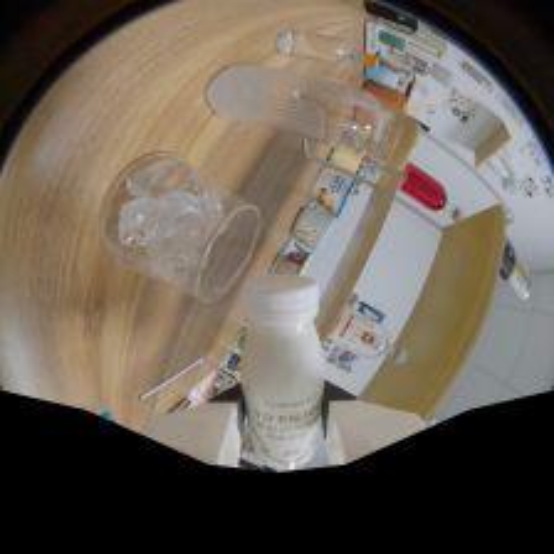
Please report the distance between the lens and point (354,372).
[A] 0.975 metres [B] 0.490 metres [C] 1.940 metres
C
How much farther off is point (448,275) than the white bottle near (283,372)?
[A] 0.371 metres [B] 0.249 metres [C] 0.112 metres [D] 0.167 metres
D
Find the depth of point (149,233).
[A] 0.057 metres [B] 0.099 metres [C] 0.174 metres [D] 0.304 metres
B
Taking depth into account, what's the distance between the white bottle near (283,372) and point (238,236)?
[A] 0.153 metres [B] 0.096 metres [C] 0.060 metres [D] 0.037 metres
B
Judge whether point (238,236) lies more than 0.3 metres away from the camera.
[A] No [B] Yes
A
